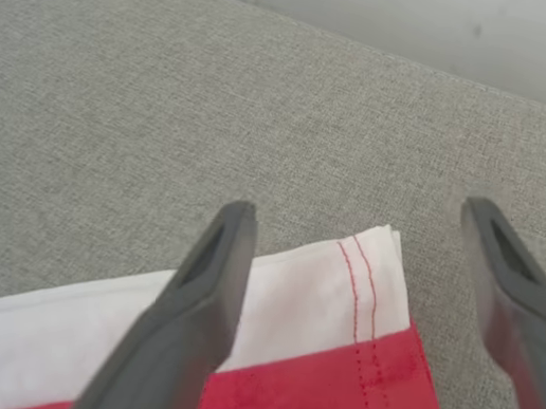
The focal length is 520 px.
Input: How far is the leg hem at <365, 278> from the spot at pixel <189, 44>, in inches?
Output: ~4.8 inches
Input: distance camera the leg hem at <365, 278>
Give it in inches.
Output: ~5.6 inches
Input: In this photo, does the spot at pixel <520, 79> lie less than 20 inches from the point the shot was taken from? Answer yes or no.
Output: yes
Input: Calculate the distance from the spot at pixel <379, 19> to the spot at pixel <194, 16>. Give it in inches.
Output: ~6.7 inches
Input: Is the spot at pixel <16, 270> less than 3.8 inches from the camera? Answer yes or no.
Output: no
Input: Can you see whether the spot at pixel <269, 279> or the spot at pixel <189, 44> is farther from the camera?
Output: the spot at pixel <189, 44>
